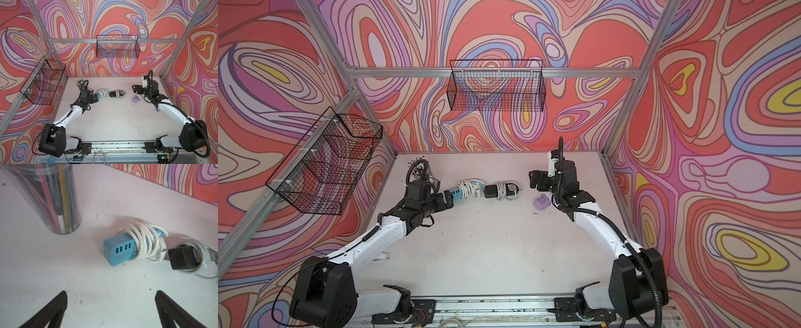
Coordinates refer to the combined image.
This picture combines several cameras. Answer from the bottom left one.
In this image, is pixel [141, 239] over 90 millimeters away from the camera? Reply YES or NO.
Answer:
YES
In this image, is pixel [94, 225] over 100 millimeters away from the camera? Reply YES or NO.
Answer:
YES
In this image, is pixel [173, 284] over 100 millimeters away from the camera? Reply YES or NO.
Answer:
YES
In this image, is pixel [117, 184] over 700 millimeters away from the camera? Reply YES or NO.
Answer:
NO
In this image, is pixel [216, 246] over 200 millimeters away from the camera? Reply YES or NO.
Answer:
YES
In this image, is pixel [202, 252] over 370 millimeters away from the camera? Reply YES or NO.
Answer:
NO
